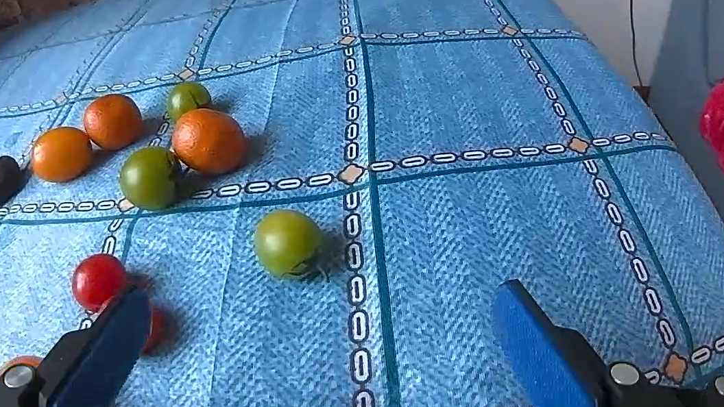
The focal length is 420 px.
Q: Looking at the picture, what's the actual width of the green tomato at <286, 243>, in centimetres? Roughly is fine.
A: 3 cm or so.
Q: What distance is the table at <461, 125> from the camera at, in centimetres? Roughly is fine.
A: I'd estimate 22 cm.
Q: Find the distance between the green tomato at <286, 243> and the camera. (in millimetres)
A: Roughly 160 mm from the viewpoint.
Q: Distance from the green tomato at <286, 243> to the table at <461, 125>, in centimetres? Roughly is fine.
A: Straight line: 12 cm.
